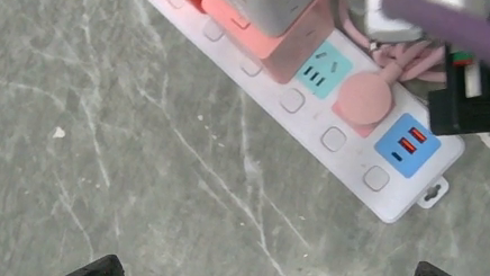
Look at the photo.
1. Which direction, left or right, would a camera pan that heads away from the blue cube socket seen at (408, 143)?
Left.
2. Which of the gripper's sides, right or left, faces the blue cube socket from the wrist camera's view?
Right.
